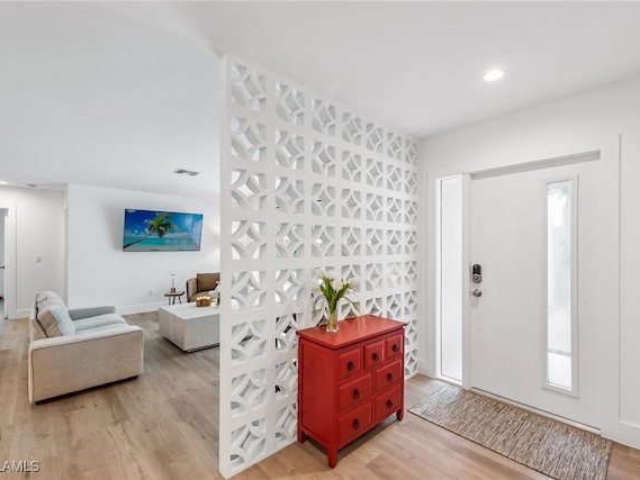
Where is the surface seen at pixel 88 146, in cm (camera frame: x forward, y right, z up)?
(363, -276, 111)

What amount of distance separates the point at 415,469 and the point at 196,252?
610 centimetres

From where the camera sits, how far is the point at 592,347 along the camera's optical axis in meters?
2.27

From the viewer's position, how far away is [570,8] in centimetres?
148

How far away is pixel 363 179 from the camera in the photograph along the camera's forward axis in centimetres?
270

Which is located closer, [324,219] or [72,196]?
[324,219]

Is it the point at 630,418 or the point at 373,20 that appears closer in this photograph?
the point at 373,20

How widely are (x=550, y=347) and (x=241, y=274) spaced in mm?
2532

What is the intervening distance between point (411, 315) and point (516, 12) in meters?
2.57

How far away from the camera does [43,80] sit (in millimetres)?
2234

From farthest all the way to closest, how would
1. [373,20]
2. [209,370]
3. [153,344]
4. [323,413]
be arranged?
[153,344] → [209,370] → [323,413] → [373,20]

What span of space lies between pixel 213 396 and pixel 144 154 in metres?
3.11

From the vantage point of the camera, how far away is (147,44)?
6.07 feet

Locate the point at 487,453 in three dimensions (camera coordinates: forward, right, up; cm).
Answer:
(200, 111, -142)

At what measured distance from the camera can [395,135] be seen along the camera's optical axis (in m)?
3.03

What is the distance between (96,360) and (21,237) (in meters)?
4.47

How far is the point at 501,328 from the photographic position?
271cm

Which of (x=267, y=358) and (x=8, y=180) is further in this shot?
(x=8, y=180)

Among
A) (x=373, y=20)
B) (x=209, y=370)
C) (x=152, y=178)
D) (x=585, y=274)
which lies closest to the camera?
(x=373, y=20)

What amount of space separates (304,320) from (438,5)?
2.01 meters

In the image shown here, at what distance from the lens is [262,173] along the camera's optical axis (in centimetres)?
200

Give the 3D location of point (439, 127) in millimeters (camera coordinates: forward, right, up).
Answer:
(2966, 1169, 1102)

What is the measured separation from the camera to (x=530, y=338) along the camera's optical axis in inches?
100
